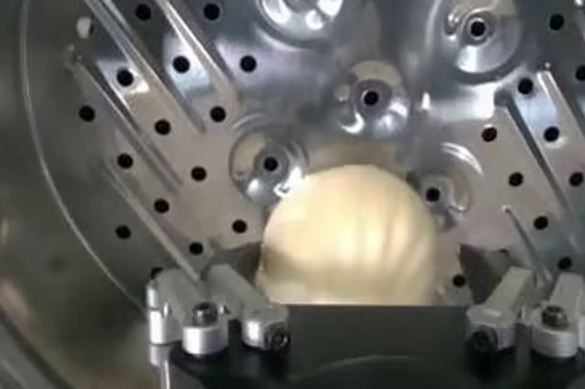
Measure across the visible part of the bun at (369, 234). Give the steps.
True span ≈ 7.5 cm
Edges: (264, 234), (437, 234)
Span in the image = 437 - 264 = 173 px
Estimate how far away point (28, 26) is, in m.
0.20
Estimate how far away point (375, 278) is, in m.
0.20
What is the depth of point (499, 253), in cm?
24.3
